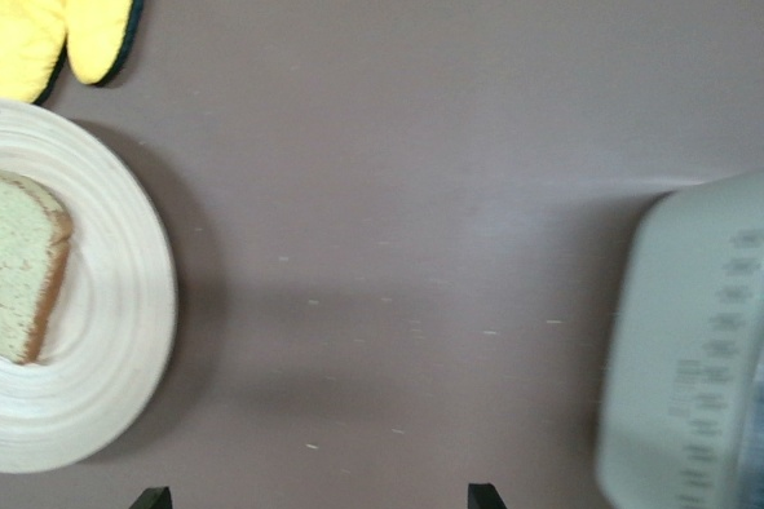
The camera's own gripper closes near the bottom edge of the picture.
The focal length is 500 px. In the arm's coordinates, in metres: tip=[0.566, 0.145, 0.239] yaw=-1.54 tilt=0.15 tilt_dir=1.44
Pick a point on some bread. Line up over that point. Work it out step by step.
Bread: at (4, 231)
Spot straight below the gripper: (381, 358)
Error right in the picture: about -0.299 m
Error up in the picture: about 0.105 m
Picture right, in the arm's axes = (cos(yaw), sin(yaw)) = (cos(-1.54), sin(-1.54)) = (0.031, -1.000)
Picture up, in the arm's axes = (-sin(yaw), cos(yaw)) = (1.000, 0.031)
Move = error right * picture right + error up * picture up = -0.299 * (0.031, -1.000) + 0.105 * (1.000, 0.031) = (0.096, 0.302) m
Target = tip + move = (0.566, 0.145) + (0.096, 0.302) = (0.662, 0.447) m
Distance to move = sqrt(0.096^2 + 0.302^2) = 0.317 m
Already lined up (within 0.02 m)? 0.317 >= 0.02, so no
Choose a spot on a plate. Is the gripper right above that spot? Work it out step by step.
Plate: at (38, 416)
Spot straight below the gripper: (381, 358)
Error right in the picture: about -0.296 m
Error up in the picture: about -0.052 m
Picture right, in the arm's axes = (cos(yaw), sin(yaw)) = (cos(-1.54), sin(-1.54)) = (0.031, -1.000)
Picture up, in the arm's axes = (-sin(yaw), cos(yaw)) = (1.000, 0.031)
Move = error right * picture right + error up * picture up = -0.296 * (0.031, -1.000) + (-0.052) * (1.000, 0.031) = (-0.061, 0.294) m
Target = tip + move = (0.566, 0.145) + (-0.061, 0.294) = (0.505, 0.439) m
Distance to move = sqrt((-0.061)^2 + 0.294^2) = 0.300 m
Lined up (within 0.02 m)? 0.300 >= 0.02, so no
